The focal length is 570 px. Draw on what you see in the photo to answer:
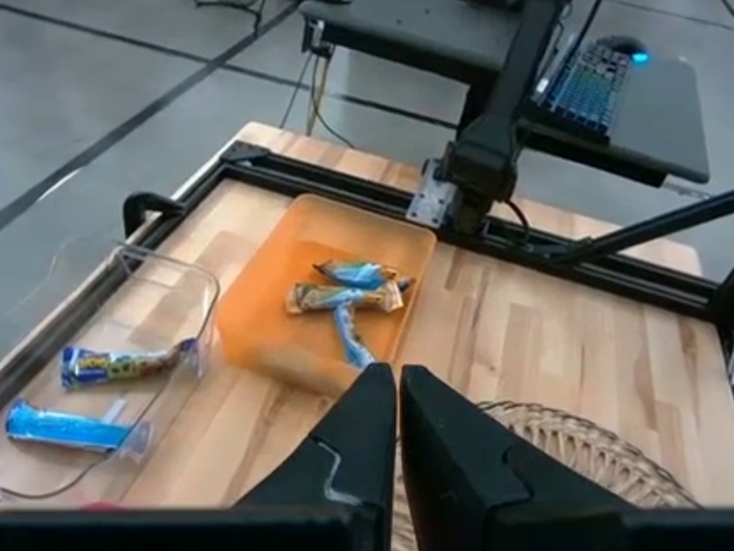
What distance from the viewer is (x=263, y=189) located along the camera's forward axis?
84.6cm

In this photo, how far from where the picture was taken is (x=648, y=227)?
727 millimetres

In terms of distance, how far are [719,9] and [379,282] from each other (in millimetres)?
5362

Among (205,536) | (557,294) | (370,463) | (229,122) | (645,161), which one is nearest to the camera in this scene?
(205,536)

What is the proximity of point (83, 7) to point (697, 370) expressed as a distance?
395.9cm

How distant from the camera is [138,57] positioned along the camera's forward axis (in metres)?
3.08

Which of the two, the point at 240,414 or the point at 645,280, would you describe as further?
the point at 645,280

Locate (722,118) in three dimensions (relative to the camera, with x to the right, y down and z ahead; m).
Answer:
(1.958, -0.864, 3.220)

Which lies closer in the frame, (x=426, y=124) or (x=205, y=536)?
(x=205, y=536)

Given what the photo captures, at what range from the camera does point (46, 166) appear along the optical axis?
225.0 cm

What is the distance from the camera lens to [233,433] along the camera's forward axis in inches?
21.07

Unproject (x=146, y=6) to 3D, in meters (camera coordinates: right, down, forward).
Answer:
(-1.431, -1.747, 3.659)

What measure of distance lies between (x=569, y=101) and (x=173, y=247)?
0.74 meters

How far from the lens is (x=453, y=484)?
6.9cm

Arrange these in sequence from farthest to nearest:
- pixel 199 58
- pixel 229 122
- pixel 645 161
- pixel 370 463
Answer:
pixel 199 58 > pixel 229 122 > pixel 645 161 > pixel 370 463

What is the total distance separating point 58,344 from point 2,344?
0.169ft

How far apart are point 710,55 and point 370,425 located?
4.84 meters

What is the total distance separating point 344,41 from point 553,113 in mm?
406

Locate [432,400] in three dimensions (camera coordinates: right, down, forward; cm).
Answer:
(1.0, 1.9, 8.8)

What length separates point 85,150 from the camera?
2.36 m

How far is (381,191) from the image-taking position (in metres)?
0.87

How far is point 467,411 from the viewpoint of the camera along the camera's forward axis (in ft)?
0.28

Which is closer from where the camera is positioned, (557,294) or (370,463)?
(370,463)
